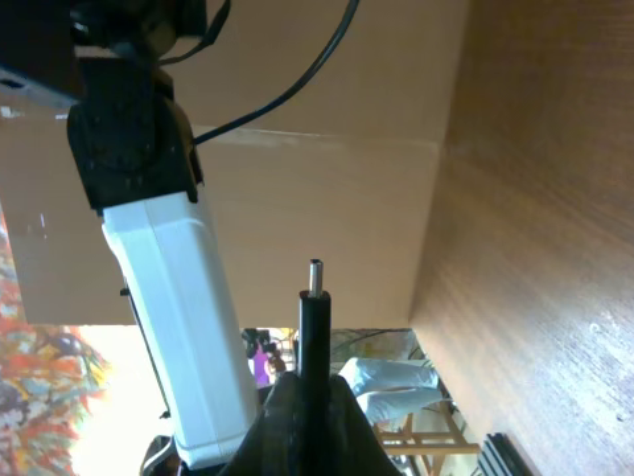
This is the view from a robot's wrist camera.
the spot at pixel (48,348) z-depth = 243.4 cm
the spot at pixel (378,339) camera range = 228.5 cm
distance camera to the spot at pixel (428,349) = 81.2 cm
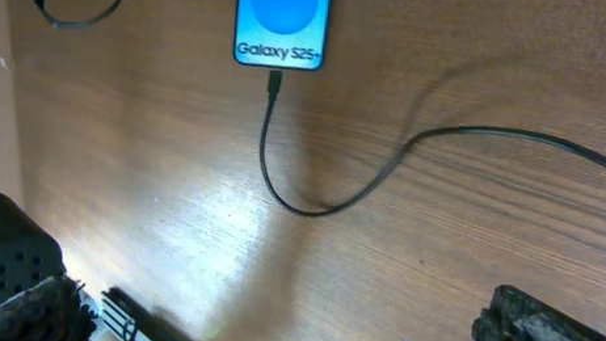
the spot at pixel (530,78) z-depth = 27.2 cm
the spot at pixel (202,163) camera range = 48.7 cm
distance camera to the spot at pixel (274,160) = 41.9 cm
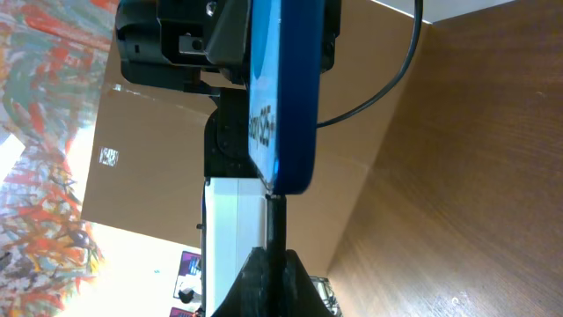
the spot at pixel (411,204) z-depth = 63.2 cm
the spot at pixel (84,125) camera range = 212.5 cm
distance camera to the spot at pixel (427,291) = 52.1 cm
